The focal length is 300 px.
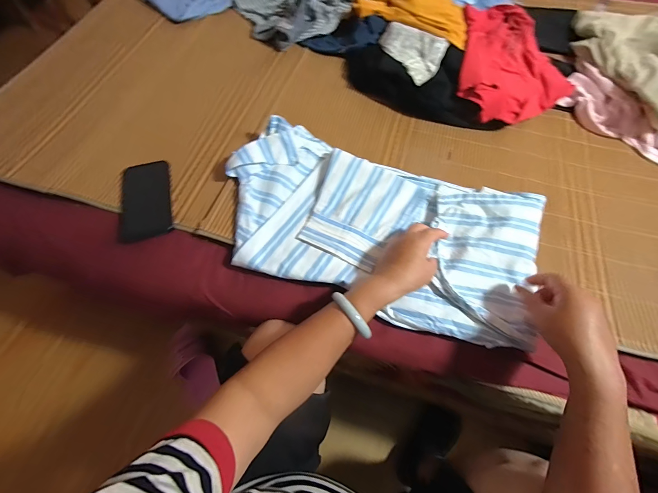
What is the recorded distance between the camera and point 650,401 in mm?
403

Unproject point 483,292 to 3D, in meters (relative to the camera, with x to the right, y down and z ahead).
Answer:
(0.236, 0.070, 0.465)

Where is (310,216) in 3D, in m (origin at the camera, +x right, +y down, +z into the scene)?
(-0.031, -0.051, 0.523)

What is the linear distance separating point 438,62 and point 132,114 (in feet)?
2.06

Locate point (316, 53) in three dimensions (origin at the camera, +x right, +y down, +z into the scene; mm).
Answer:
(-30, -462, 726)

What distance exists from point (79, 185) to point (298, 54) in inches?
21.46

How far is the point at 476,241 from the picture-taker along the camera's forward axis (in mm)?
486

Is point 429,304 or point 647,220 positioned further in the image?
point 647,220

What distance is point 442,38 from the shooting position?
0.60 metres

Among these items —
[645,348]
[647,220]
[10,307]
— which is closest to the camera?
[645,348]

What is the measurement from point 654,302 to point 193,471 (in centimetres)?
65.0

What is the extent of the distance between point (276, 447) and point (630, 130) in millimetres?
908

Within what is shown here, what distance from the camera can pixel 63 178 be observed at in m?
0.55

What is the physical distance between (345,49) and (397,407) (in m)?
0.87

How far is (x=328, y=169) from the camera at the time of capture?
1.814ft

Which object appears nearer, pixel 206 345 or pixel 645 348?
pixel 645 348

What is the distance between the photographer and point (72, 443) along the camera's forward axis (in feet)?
2.53

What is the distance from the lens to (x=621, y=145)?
63.3 cm

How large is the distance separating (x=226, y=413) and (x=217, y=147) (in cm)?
47.6

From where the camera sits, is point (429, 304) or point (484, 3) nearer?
point (429, 304)

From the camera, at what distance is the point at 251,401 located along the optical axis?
1.096 ft

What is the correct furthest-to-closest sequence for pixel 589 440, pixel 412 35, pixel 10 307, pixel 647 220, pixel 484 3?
1. pixel 10 307
2. pixel 484 3
3. pixel 412 35
4. pixel 647 220
5. pixel 589 440

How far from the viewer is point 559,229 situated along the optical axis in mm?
537
